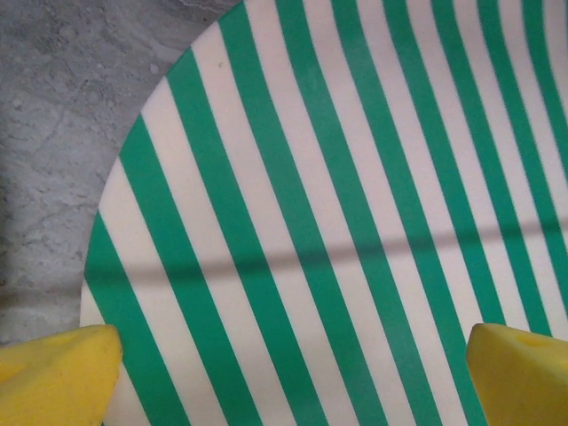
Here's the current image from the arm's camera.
Seen from the camera, which is farther off, the green-white striped plate located at (337, 222) or the bench located at (53, 133)?
(A) the bench
(B) the green-white striped plate
(B)
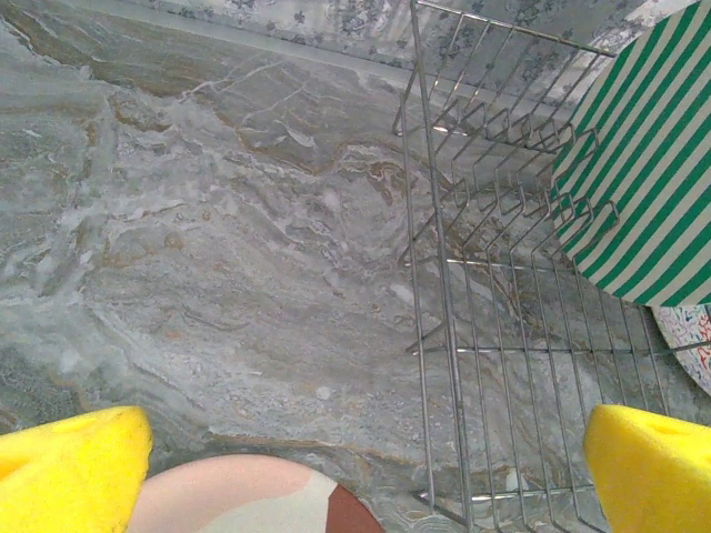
Seen from the camera, which is farther off, the point at (277, 154) or the point at (192, 493)?
(A) the point at (192, 493)
(B) the point at (277, 154)
(B)
